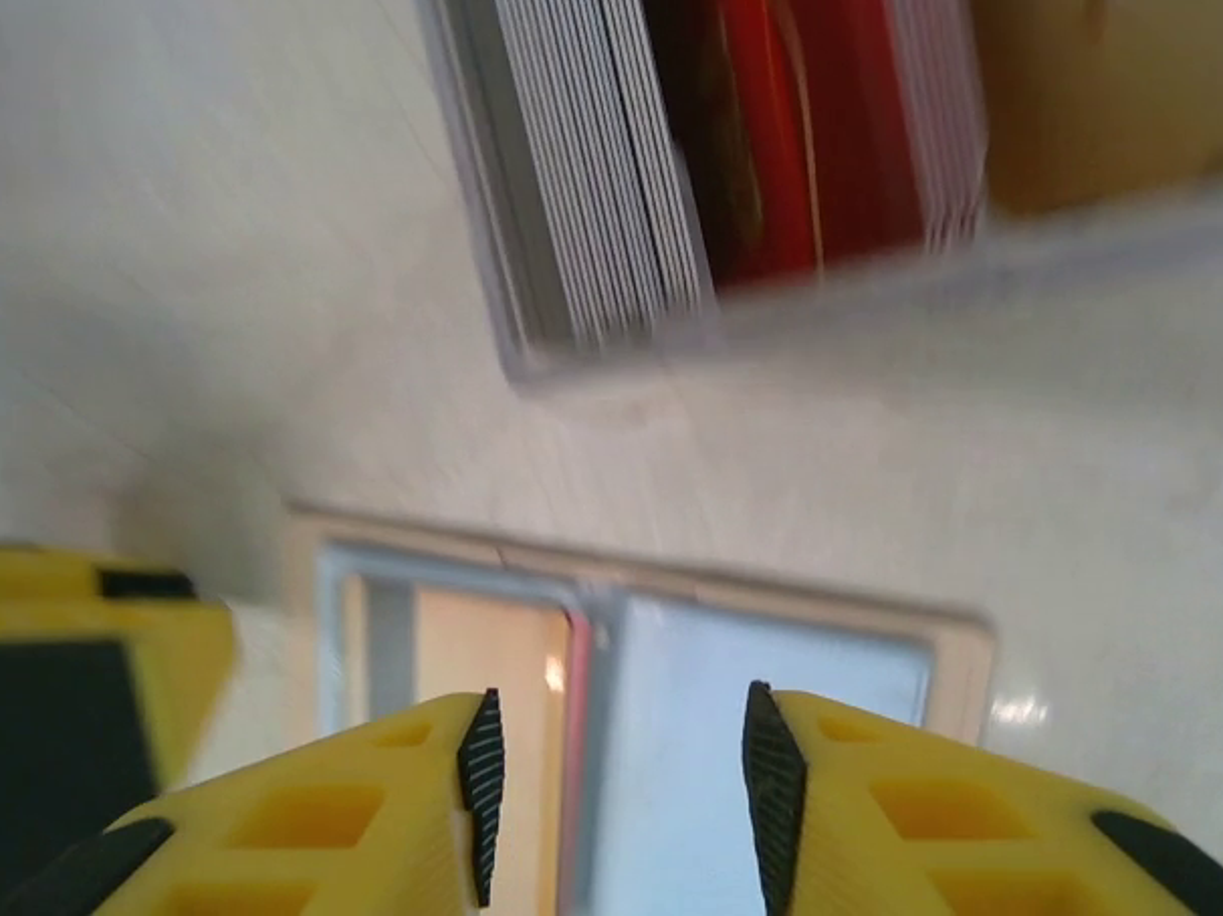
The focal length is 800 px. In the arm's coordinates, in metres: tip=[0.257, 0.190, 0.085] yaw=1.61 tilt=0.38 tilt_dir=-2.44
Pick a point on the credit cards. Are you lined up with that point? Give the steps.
Credit cards: pixel (782, 130)
Where the gripper would land: (707, 544)
Offset right in the picture ≈ 0.016 m
Offset up in the picture ≈ 0.071 m
Picture right, in the arm's axes = (cos(yaw), sin(yaw)) = (cos(1.61), sin(1.61)) = (-0.039, 0.999)
Picture up, in the arm's axes = (-sin(yaw), cos(yaw)) = (-0.999, -0.039)
Move = offset right × picture right + offset up × picture up = 0.016 × (-0.039, 0.999) + 0.071 × (-0.999, -0.039) = (-0.072, 0.013) m
New position = tip + move = (0.257, 0.190) + (-0.072, 0.013) = (0.185, 0.203) m
Length of the move = √((-0.072)² + 0.013²) = 0.073 m
Lined up (within 0.02 m)? 0.073 ≥ 0.02, so no
